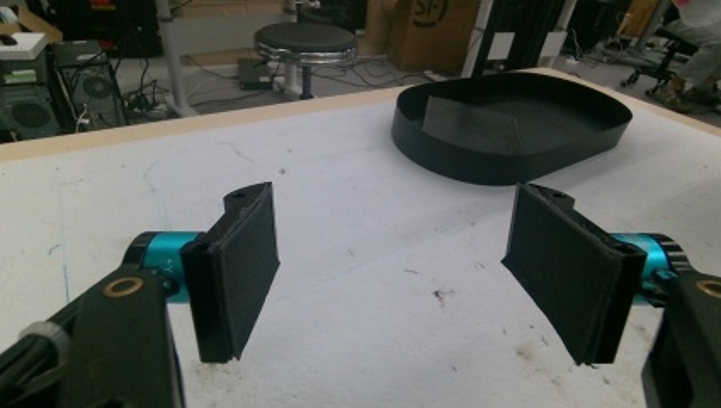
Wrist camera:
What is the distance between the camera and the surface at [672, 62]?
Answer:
314.7 cm
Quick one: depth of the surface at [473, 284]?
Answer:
21.5 cm
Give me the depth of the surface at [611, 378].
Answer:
17.6 cm
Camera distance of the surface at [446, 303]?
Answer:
20.3 cm
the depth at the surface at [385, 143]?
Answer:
34.8 cm
